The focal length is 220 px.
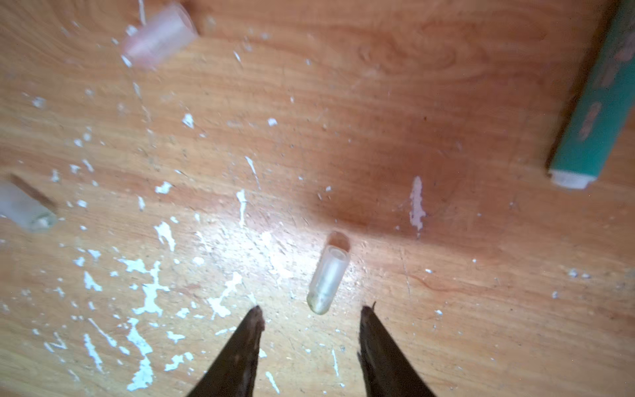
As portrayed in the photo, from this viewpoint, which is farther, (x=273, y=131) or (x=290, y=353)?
(x=290, y=353)

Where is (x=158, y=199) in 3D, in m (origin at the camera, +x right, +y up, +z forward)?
(-0.098, -0.004, 0.145)

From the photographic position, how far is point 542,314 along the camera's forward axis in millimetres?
128

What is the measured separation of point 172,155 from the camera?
137 mm

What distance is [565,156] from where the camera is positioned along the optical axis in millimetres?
103

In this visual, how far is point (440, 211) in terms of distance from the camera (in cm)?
12.3

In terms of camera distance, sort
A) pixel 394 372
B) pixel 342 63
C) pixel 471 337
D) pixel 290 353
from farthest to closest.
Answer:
pixel 290 353
pixel 471 337
pixel 342 63
pixel 394 372

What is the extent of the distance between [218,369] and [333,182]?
3.61 inches

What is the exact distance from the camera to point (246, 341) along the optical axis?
0.239 ft

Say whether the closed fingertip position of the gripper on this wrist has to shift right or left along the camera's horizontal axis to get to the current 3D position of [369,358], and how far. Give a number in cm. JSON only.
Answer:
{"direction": "right", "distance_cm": 2.3}

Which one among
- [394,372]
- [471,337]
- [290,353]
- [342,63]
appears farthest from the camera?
[290,353]

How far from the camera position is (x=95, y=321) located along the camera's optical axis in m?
0.17

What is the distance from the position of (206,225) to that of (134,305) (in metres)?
0.09

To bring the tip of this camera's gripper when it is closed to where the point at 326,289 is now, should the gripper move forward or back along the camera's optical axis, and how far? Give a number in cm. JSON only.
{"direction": "forward", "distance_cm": 3.5}

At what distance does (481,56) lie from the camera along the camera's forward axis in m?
0.10

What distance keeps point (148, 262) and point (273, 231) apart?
96 mm

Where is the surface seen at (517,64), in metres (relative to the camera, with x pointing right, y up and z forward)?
(0.097, 0.056, 0.104)

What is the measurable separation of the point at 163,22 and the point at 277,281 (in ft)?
0.49

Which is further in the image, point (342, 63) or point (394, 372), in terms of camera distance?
point (342, 63)

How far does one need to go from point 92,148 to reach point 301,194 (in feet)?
0.45

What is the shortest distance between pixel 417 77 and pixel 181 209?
155mm

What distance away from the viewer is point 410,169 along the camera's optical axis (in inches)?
4.75

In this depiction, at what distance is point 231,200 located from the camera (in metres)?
0.14

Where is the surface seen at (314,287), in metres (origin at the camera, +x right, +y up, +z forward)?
(0.002, -0.054, 0.134)

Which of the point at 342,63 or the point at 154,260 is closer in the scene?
the point at 342,63

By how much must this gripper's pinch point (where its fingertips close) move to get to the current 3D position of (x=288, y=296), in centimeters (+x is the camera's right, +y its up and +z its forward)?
(-1.3, -1.4, 5.3)

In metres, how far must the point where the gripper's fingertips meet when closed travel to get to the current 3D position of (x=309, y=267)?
0.05
